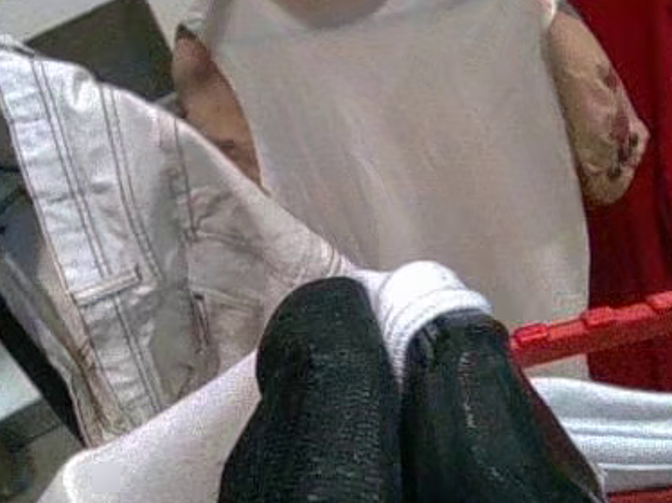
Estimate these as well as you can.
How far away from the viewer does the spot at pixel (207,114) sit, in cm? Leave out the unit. 71.7
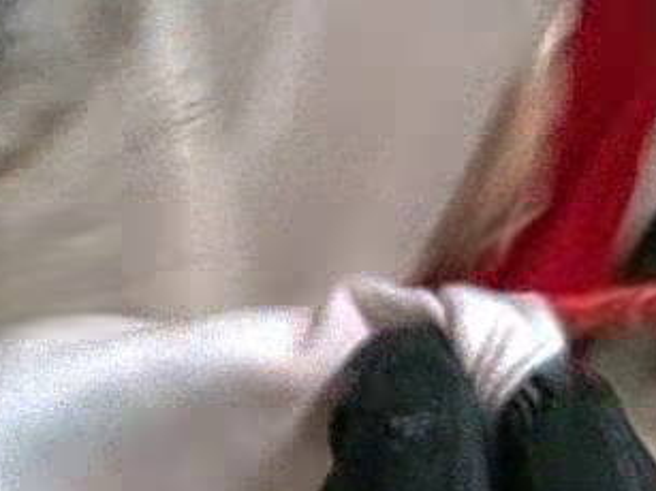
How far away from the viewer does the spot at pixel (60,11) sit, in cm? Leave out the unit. 54.5
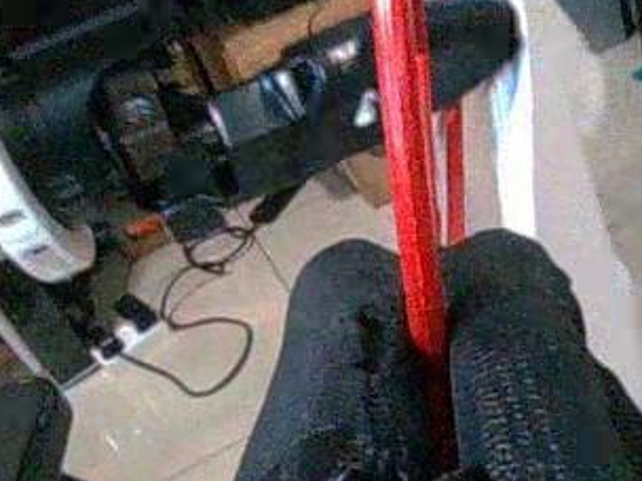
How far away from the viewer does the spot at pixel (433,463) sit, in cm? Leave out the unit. 6.7
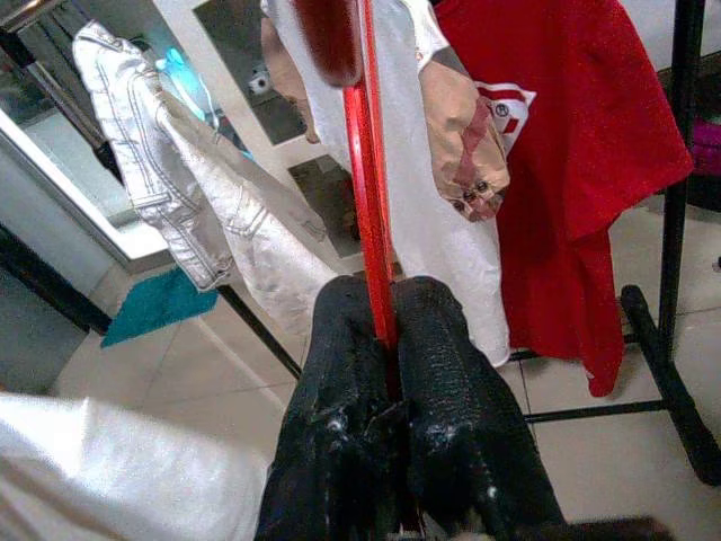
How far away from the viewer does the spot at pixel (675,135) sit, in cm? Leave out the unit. 41.6
